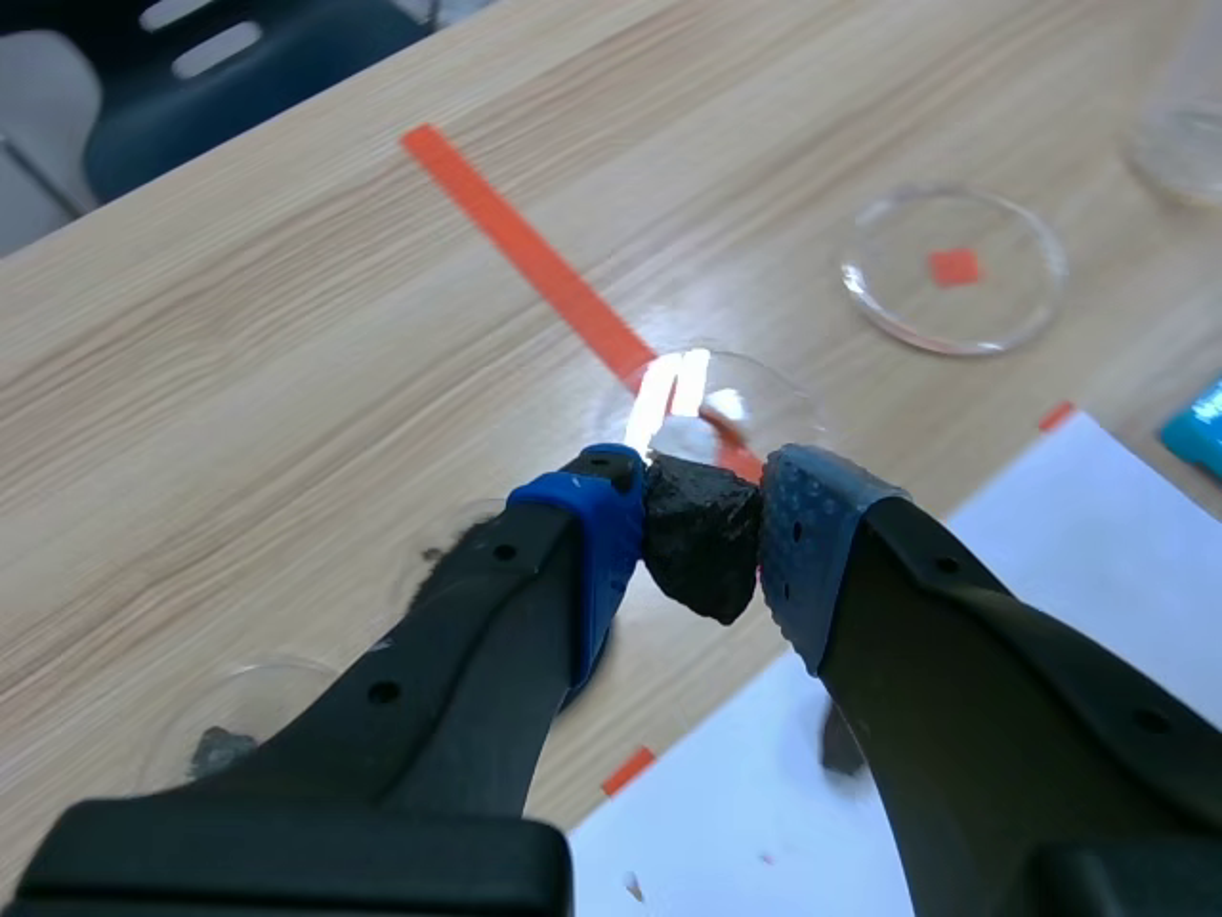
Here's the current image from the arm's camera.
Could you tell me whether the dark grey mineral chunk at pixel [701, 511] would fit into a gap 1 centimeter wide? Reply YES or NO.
NO.

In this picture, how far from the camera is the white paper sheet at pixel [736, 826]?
24.2 centimeters.

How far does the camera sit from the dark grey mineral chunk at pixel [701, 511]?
13.7 centimeters.

